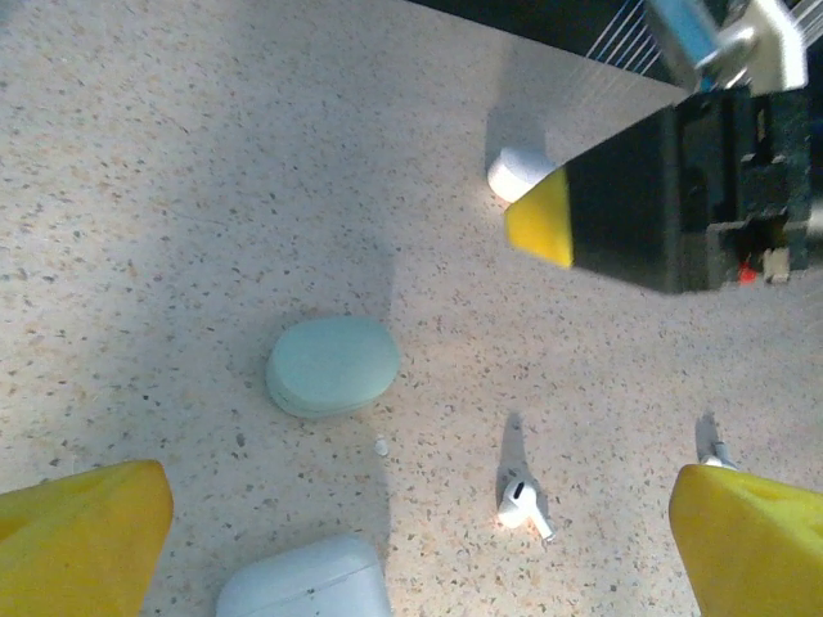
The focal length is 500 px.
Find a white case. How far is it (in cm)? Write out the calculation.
Location: (306, 582)
Edges: (232, 575), (382, 575)
Size in pixels = 382 - 232 = 150 px
Real size ≈ 5.4 cm
Depth = focal length · real size / size in pixels = 500 · 5.4 / 150 = 18.0 cm
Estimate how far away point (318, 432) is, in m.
0.226
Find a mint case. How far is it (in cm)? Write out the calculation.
Location: (332, 366)
Edges: (266, 366), (399, 366)
Size in pixels = 399 - 266 = 133 px
Real size ≈ 6.0 cm
Depth = focal length · real size / size in pixels = 500 · 6.0 / 133 = 22.6 cm
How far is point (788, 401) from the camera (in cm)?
40.9
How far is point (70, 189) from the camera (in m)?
0.235
